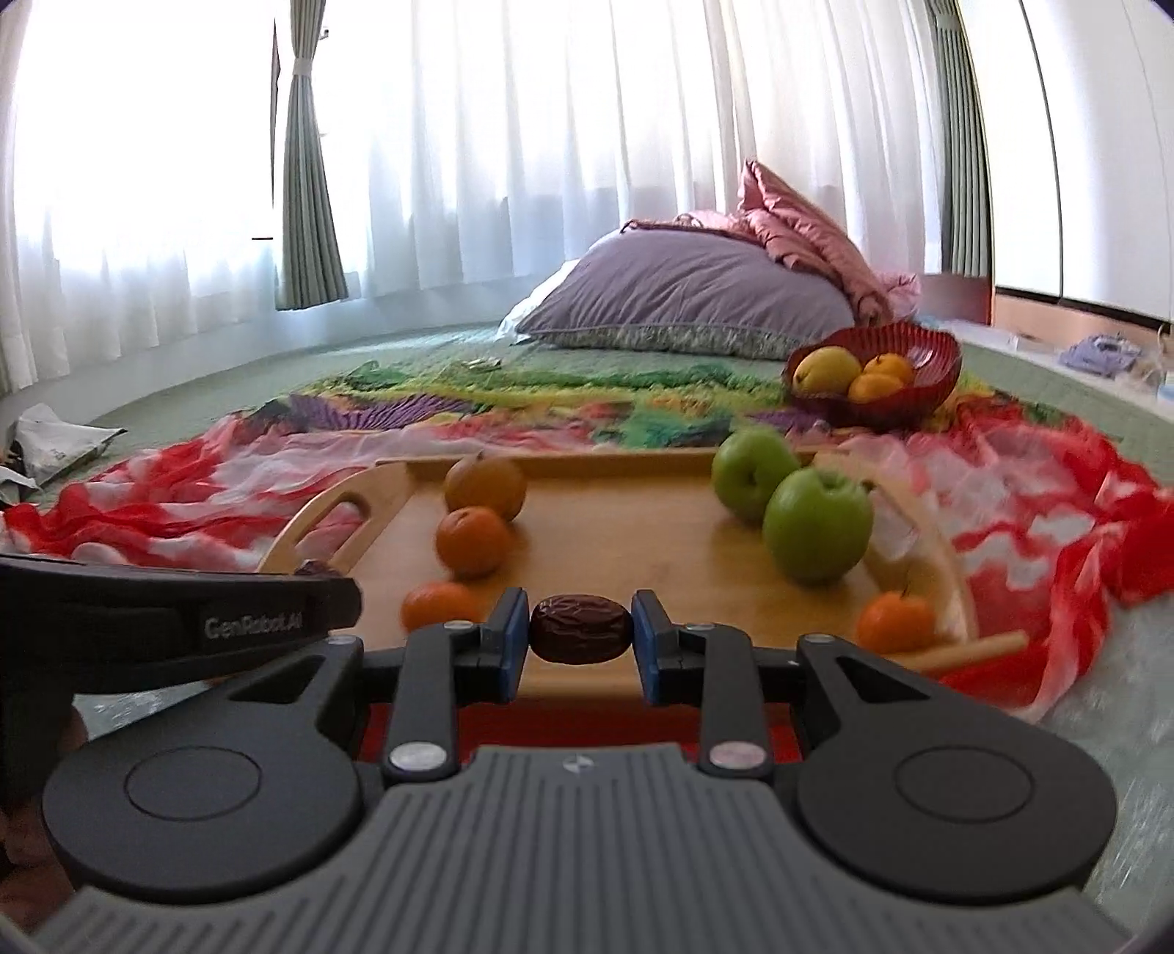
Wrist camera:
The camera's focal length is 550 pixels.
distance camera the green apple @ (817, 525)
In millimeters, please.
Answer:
around 243 millimeters
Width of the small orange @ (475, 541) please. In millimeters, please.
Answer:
around 38 millimeters
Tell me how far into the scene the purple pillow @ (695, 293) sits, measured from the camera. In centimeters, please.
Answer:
around 94.6 centimeters
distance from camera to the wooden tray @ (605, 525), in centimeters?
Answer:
around 33.6 centimeters
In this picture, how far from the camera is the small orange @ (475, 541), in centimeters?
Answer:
around 27.9 centimeters
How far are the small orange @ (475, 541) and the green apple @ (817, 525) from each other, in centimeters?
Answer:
around 17.1 centimeters
